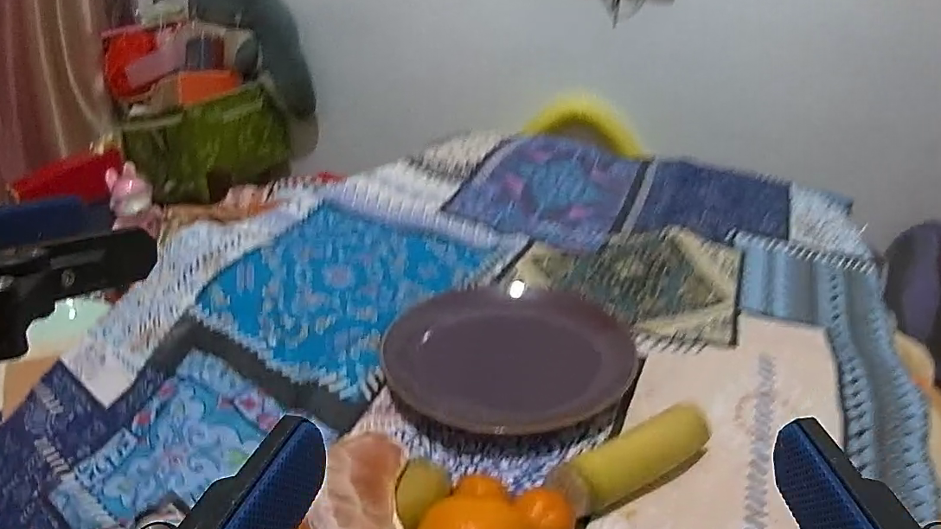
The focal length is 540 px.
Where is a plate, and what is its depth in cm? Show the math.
Position in the image: (518, 360)
Endpoints: (386, 377), (633, 342)
Size in pixels = sqrt((633 - 386)**2 + (377 - 342)**2) = 249 px
True size ~ 18.7 cm
Depth = focal length * true size / size in pixels = 540 * 18.7 / 249 = 40.6 cm
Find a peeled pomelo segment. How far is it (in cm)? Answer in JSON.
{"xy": [355, 525], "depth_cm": 20.5}
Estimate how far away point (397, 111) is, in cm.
154.1
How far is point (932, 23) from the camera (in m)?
1.044
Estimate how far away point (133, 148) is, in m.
1.272
